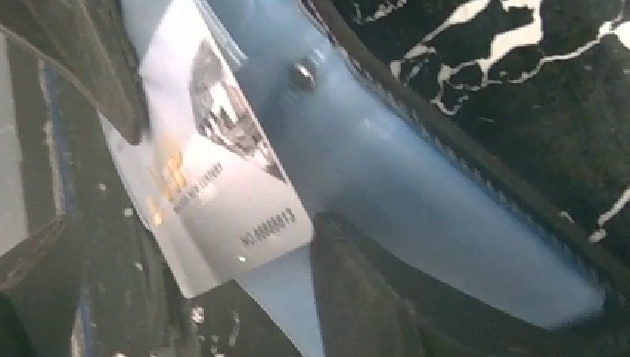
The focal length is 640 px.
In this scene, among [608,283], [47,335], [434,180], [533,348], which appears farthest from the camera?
[608,283]

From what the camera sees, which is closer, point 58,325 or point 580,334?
point 58,325

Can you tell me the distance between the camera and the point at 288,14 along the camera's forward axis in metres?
0.127

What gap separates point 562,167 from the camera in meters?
0.163

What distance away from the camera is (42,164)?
0.371 meters

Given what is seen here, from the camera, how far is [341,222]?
13.5 centimetres

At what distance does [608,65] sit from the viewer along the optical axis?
0.157 m

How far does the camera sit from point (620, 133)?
6.10 inches

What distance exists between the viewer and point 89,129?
337 millimetres

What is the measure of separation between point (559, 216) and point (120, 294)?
8.64 inches

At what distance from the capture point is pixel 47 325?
108 mm

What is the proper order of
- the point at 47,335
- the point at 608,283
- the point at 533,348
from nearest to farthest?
the point at 533,348 → the point at 47,335 → the point at 608,283

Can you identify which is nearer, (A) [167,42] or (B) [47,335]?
(B) [47,335]

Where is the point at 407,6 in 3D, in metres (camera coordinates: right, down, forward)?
(0.027, -0.051, 0.193)

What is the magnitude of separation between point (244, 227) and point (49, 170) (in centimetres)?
26.9

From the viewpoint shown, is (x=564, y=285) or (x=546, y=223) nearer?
(x=564, y=285)

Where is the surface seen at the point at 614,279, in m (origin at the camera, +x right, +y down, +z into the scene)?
(0.065, 0.022, 0.155)

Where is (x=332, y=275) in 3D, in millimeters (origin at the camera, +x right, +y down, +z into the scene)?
(3, 18, 126)

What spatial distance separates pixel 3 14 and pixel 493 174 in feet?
0.454

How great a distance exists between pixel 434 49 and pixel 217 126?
3.23 inches

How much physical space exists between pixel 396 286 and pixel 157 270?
0.700ft

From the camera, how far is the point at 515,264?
13.9 centimetres

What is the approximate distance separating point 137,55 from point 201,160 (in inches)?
1.18
